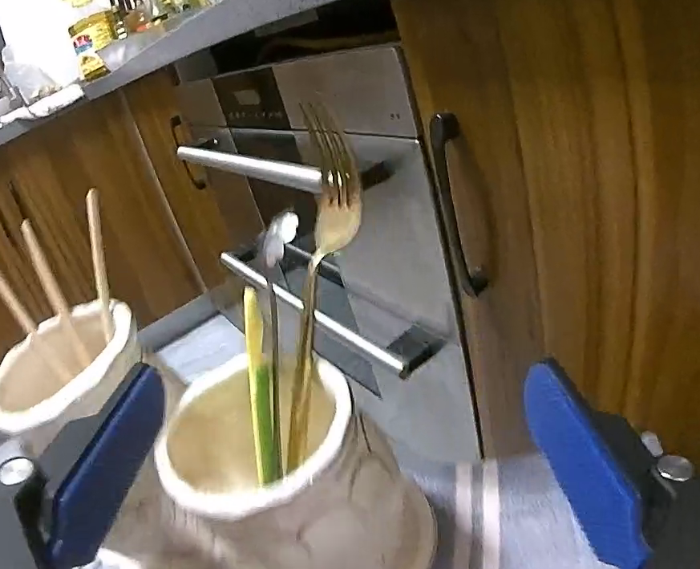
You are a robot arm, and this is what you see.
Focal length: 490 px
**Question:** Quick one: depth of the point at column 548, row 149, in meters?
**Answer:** 0.278

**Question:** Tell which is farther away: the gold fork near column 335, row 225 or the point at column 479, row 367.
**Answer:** point at column 479, row 367

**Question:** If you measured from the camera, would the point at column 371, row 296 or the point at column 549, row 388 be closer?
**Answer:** point at column 549, row 388

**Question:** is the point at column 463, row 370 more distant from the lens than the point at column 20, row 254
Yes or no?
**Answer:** no

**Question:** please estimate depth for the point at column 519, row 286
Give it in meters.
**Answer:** 0.366

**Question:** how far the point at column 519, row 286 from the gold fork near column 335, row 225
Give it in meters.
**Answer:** 0.225

